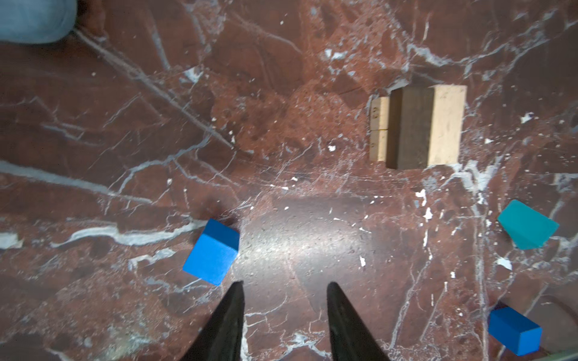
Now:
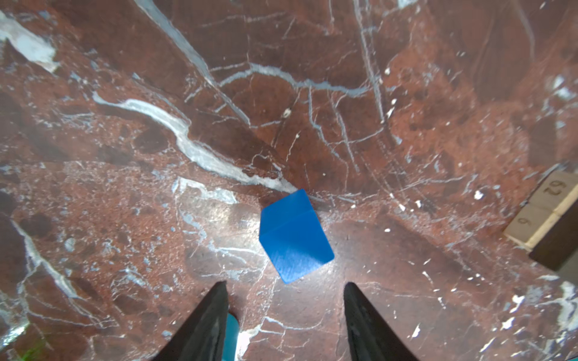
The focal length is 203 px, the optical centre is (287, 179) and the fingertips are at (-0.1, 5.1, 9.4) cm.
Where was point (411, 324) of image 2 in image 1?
[354, 258]
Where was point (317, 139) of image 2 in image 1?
[199, 183]
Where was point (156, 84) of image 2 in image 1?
[83, 215]
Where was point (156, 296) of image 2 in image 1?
[162, 344]
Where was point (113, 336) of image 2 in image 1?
out of view
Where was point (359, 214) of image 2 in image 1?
[259, 209]
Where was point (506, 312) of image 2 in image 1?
[420, 207]
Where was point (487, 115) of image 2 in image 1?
[298, 100]
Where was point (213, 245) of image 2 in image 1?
[178, 288]
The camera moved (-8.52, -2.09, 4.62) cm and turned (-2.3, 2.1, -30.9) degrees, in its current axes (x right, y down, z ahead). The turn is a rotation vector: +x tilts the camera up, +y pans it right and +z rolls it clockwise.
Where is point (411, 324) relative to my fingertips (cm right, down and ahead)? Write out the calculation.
In image 1: (354, 258)
Lens distortion: small
Without the rotation = (354, 258) rotated by (2.3, -2.1, 30.9) degrees = (299, 269)
Disparity in x = 299 − 411 = -112 px
Pixels from centre = 299 − 287 = 12 px
Depth = (focal length × move right − pixels from centre × move ahead) / disparity = (203 × (-8.52) − 12 × 4.62) / (-112) = (-1729.56 − 55.44) / (-112) = -1785 / (-112) = 15.9 cm
Right of the camera ≈ 9.7 cm
Down from the camera ≈ 10.6 cm
Offset = (right, down, depth) − fingertips = (9.7, 10.6, 15.9) − (-0.1, 5.1, 9.4) = (9.8, 5.5, 6.5) cm
If I closed now, would that point be between the fingertips? no
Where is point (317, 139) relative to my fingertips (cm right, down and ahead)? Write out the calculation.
In image 1: (199, 183)
Lens distortion: small
Without the rotation = (199, 183) rotated by (2.3, -2.1, 30.9) degrees = (203, 127)
Disparity in x = 203 − 317 = -114 px
Pixels from centre = 203 − 287 = -84 px
Depth = (focal length × move right − pixels from centre × move ahead) / disparity = (203 × (-8.52) − (-84) × 4.62) / (-114) = (-1729.56 − (-388.08)) / (-114) = -1341.48 / (-114) = 11.8 cm
Right of the camera = (x − centre x) × depth / focal length = (317 − 287) × 11.8 / 203 = 1.7 cm
Down from the camera = (y − centre y) × depth / focal length = (139 − 179) × 11.8 / 203 = -2.3 cm
Offset = (right, down, depth) − fingertips = (1.7, -2.3, 11.8) − (-0.1, 5.1, 9.4) = (1.8, -7.4, 2.4) cm
If I closed now, would that point be between the fingertips? no
